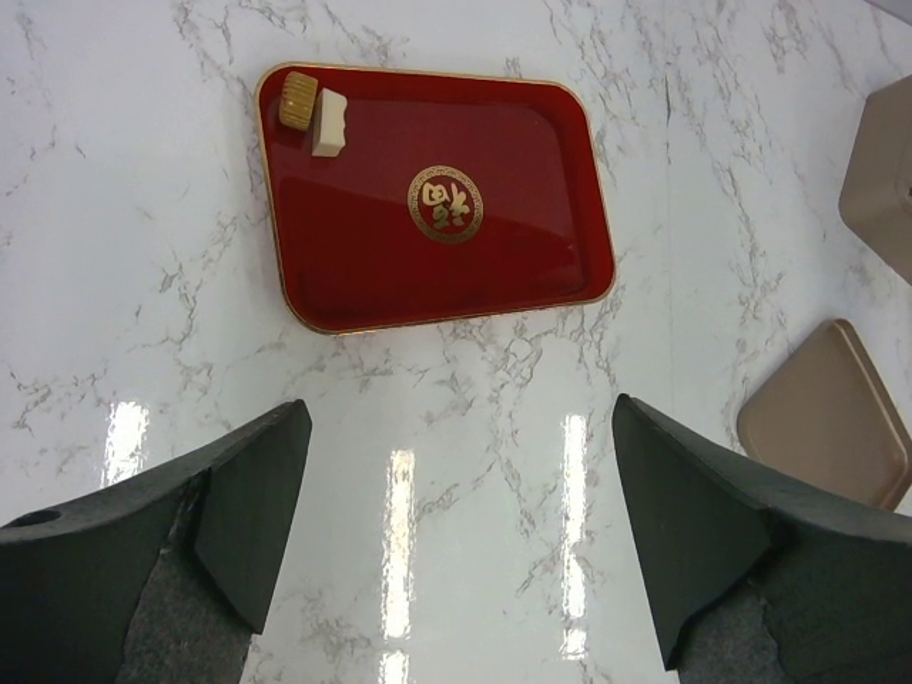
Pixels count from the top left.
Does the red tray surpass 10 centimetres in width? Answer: yes
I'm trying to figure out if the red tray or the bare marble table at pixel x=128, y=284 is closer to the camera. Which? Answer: The bare marble table.
